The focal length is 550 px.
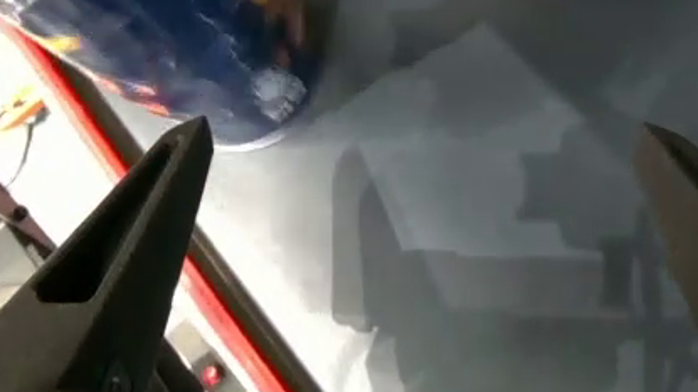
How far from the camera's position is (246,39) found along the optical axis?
15.0cm

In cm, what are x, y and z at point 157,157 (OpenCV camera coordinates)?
(-3.6, -0.8, 10.6)

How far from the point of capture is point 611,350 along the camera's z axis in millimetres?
190

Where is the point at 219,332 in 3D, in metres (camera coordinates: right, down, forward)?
(-0.045, 0.047, 0.200)

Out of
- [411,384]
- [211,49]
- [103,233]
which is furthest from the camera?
[411,384]

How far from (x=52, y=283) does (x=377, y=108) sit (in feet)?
0.491

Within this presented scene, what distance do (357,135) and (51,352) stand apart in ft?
0.500

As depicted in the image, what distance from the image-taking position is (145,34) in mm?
124

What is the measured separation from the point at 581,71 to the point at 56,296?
19.6 cm

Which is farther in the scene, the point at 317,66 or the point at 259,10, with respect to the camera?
the point at 317,66

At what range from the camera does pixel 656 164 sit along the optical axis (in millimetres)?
106

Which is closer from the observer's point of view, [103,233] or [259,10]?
[103,233]

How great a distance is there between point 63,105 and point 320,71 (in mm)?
100

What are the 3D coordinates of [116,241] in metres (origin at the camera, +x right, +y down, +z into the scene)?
(-0.037, 0.007, 0.091)

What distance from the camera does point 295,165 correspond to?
0.694 ft

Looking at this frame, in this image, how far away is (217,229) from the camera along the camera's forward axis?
21.0cm

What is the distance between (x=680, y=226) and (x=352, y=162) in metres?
0.128

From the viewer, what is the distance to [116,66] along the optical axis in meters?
0.133

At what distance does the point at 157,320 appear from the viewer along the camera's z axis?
0.096m

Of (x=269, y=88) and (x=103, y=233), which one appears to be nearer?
(x=103, y=233)

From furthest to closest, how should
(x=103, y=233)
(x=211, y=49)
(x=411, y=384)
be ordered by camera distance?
(x=411, y=384)
(x=211, y=49)
(x=103, y=233)

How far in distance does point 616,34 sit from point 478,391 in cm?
14.8

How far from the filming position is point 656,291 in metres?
0.192
